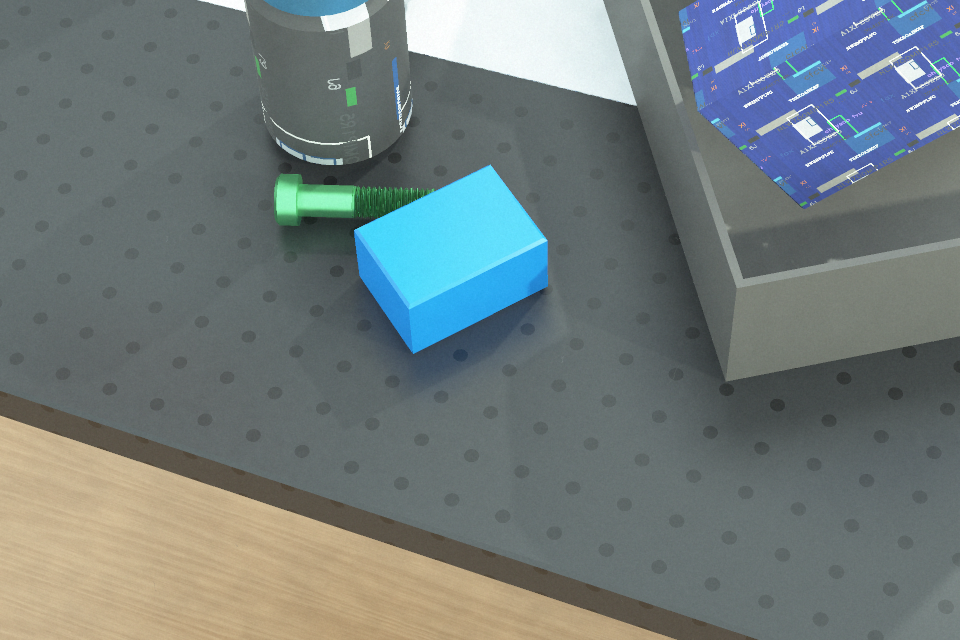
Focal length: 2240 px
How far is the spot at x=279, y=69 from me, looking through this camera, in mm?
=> 1045
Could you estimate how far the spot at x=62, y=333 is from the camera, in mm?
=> 1051
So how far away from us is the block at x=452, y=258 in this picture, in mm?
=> 1020
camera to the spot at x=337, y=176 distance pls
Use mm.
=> 1098
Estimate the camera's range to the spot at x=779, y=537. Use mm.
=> 980
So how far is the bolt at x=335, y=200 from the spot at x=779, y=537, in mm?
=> 265
